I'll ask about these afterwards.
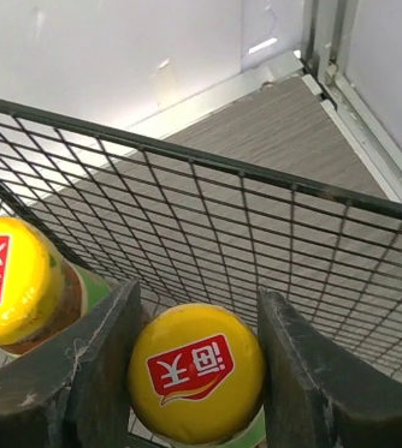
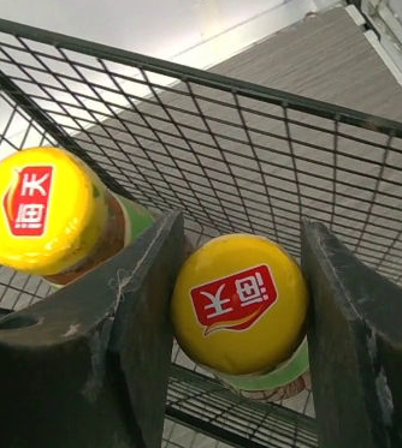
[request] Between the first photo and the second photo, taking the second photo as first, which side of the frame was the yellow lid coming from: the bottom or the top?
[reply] The top
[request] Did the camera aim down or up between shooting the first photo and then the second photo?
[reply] Down
